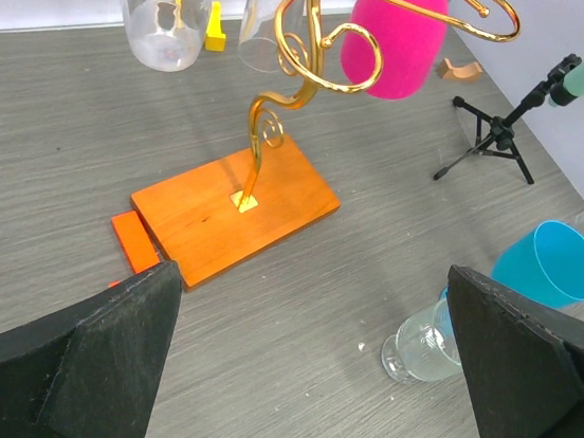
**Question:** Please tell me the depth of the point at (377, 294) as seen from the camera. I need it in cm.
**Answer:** 53.9

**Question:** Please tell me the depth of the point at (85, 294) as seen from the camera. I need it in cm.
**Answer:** 44.7

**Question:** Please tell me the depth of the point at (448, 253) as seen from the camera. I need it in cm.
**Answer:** 60.1

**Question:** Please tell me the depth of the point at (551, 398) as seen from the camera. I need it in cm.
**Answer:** 8.0

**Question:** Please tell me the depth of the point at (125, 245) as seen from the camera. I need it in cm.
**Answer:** 46.8

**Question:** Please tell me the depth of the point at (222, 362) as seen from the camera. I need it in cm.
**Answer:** 45.2

